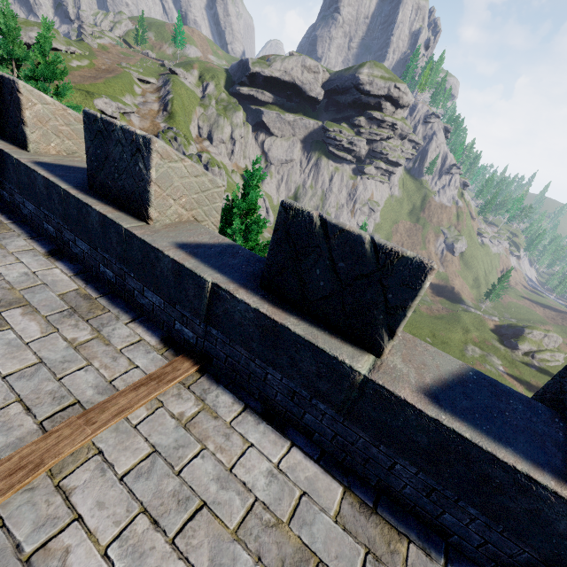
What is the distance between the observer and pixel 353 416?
2.38m

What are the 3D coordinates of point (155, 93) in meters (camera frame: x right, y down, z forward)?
(-28.67, -42.56, 63.50)

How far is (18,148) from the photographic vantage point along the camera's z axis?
4.56m

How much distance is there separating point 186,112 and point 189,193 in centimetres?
7490

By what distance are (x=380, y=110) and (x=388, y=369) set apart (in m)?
89.0

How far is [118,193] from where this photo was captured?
3568 millimetres

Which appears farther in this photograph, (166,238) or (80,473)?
(166,238)

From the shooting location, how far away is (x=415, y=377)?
7.61ft

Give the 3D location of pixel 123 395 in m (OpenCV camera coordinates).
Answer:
(-1.47, 1.03, 2.60)

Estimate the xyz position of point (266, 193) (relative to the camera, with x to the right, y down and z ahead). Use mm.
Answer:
(-4631, -24106, 76000)

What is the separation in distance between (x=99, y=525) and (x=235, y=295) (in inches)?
72.9

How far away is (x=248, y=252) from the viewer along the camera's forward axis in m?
3.51

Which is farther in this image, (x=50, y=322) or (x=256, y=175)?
(x=256, y=175)

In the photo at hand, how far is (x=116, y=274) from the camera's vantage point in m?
3.67

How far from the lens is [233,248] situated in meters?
3.49

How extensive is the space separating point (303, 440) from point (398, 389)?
1.15 meters

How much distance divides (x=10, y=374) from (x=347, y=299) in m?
3.08

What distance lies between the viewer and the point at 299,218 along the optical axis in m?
2.41

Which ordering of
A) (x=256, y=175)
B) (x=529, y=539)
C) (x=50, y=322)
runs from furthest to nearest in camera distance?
(x=256, y=175), (x=50, y=322), (x=529, y=539)

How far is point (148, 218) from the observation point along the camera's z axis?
340cm

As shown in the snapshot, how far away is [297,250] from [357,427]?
5.24 ft

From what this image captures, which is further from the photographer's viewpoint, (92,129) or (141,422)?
(92,129)

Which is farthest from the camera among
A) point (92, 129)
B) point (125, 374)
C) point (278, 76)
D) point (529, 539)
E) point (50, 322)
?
point (278, 76)
